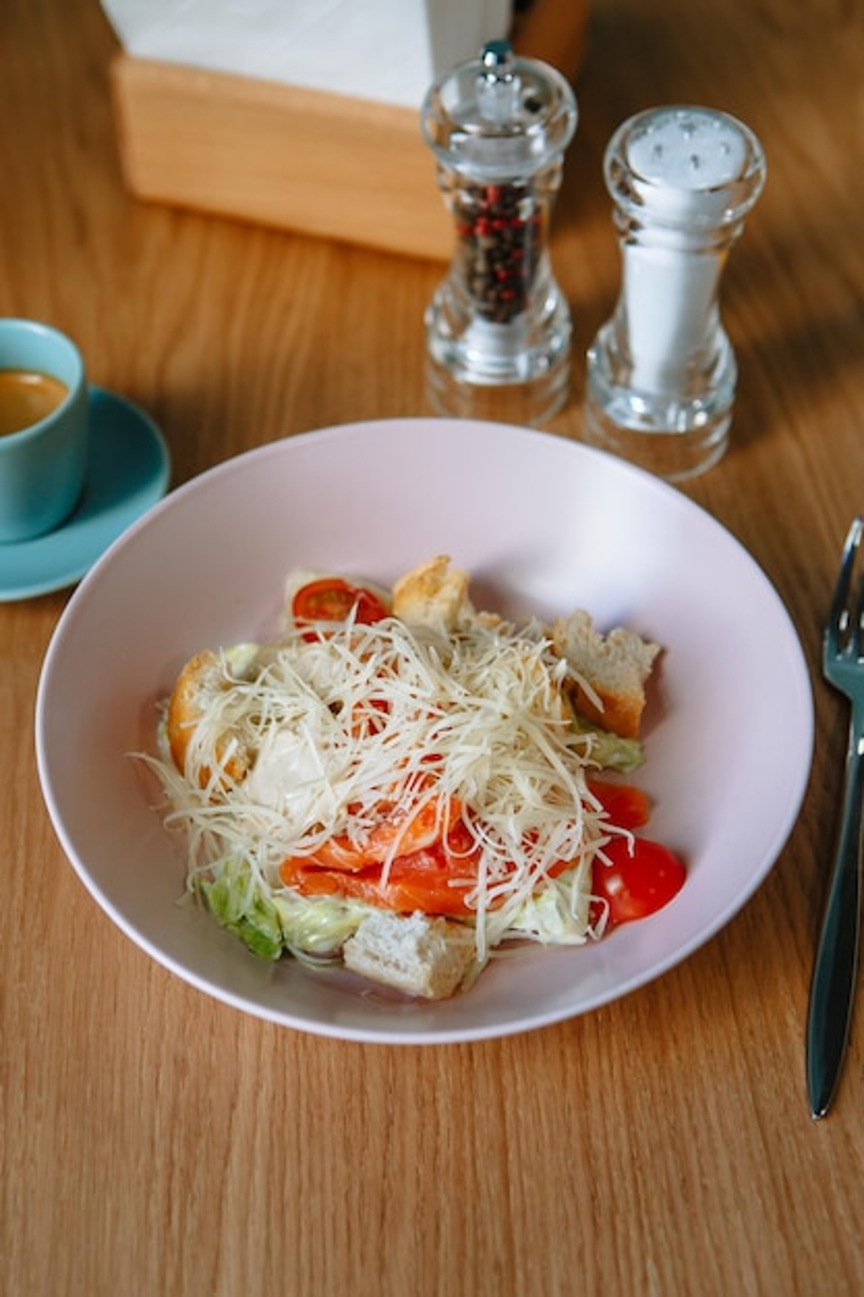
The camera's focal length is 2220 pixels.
is the white ceramic bowl over 0.12 meters wide
True or false?
true
How wide must the gripper open to fit around the cherry tomato half at (637,879)? (in metres) No need to be exact.
0.03 meters
how big is the grated cheese lengthwise
(in metres) No need to be exact.
0.12 meters
